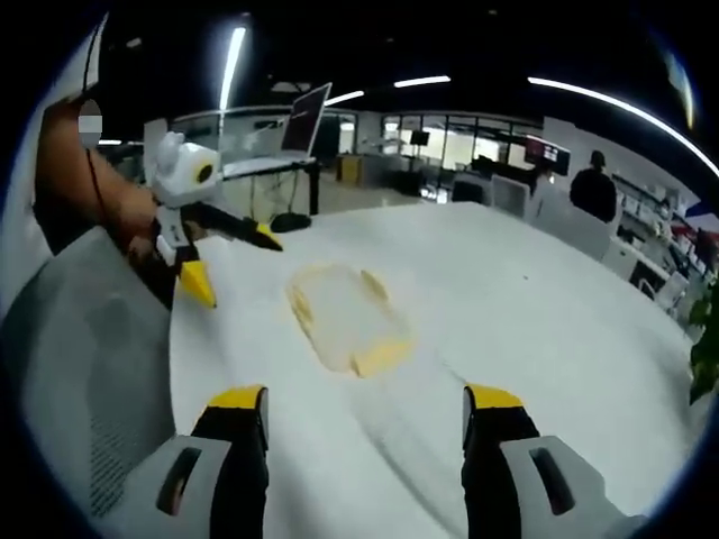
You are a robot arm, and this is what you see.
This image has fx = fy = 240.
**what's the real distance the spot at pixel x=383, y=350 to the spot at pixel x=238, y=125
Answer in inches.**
237.3 inches.

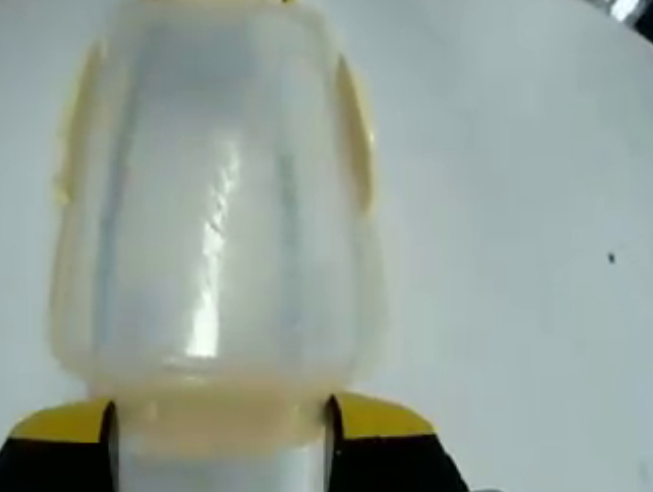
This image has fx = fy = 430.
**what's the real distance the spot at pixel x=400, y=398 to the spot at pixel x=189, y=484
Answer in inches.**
5.0 inches.

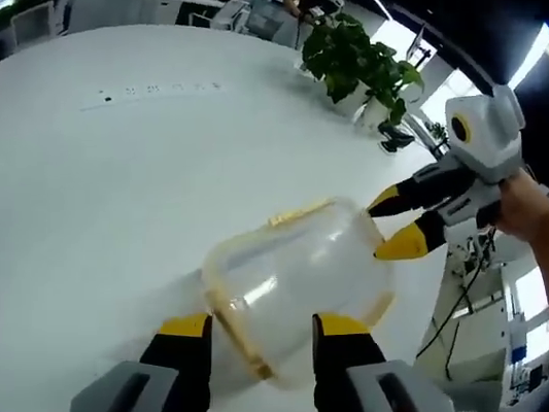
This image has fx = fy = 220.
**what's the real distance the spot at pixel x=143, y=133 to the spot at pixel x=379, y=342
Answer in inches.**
16.0 inches.

